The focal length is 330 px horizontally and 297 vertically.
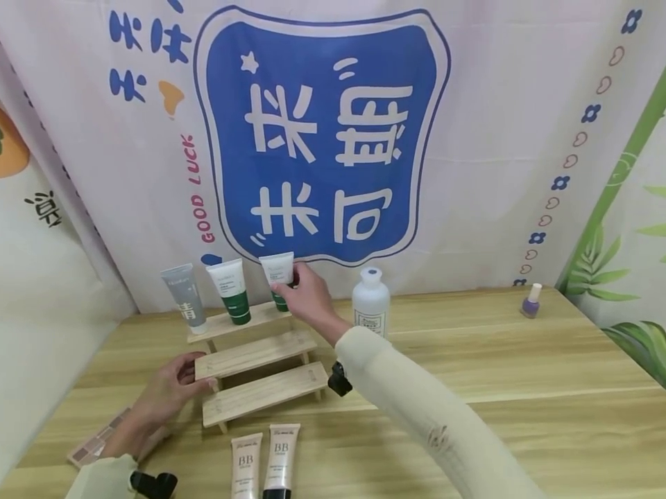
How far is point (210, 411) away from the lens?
0.502 metres

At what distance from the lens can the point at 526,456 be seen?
46.5 cm

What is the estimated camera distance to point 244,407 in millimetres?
503

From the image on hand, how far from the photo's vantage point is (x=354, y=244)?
67.1 cm

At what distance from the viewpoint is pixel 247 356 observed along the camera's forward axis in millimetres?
542

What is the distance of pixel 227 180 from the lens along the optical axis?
0.605 metres

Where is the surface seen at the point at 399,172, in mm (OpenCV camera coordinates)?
(123, -159, 622)

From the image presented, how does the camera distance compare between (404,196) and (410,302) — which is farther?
(410,302)

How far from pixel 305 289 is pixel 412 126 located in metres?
0.356

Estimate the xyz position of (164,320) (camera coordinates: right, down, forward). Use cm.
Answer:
(-38.0, 17.9, 74.4)

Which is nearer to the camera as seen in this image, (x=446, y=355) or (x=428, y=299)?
(x=446, y=355)

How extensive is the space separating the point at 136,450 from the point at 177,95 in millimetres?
554

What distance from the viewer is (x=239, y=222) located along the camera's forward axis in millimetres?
641

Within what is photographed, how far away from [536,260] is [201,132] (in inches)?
29.41

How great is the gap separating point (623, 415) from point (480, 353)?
20.5 centimetres

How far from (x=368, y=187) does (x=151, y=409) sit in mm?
505

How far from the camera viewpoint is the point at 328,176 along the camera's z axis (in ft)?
1.879

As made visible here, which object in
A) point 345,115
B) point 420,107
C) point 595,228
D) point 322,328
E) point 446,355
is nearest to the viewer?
point 322,328

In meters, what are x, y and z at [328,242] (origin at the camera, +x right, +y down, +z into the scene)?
(-0.009, -0.015, 0.670)

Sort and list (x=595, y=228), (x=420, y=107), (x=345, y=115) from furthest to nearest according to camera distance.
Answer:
(x=595, y=228) → (x=420, y=107) → (x=345, y=115)

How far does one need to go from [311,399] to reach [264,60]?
59.1cm

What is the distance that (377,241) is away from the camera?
69.0cm

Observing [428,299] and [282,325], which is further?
[428,299]
